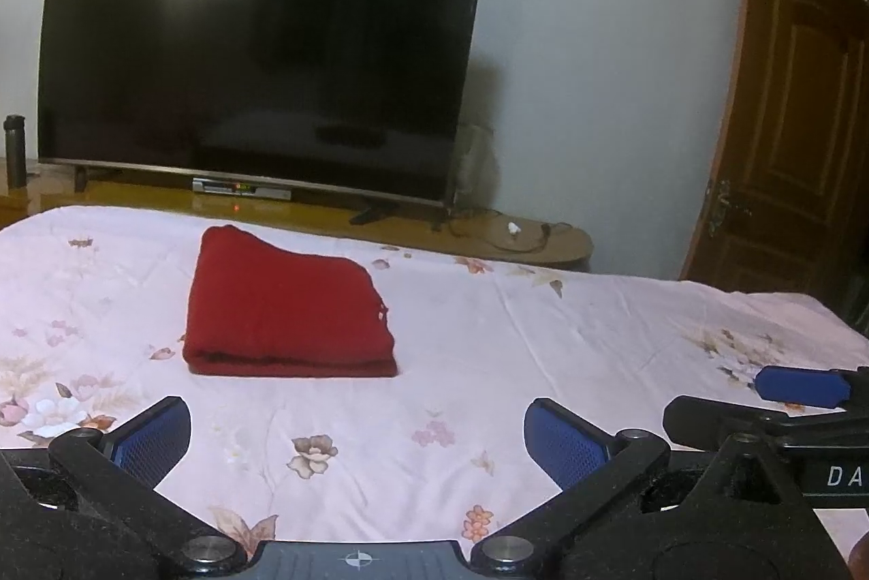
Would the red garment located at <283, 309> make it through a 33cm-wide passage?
yes
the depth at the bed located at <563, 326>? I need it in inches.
Looks like 27.9in.
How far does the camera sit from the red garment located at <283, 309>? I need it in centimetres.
About 55.9cm.
